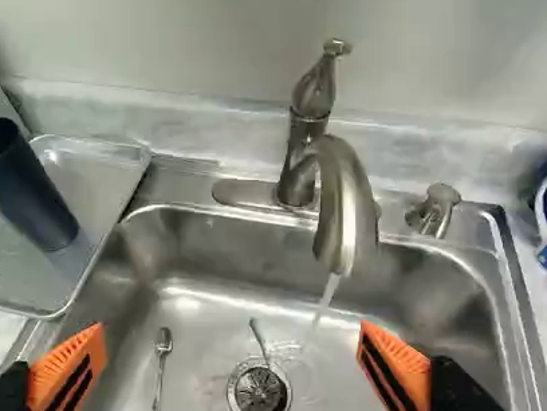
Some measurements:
Query: Please report the distance between the lens and the faucet.
Result: About 0.253 m.
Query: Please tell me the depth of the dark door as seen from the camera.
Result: This image doesn't seem to have a dark door in it.
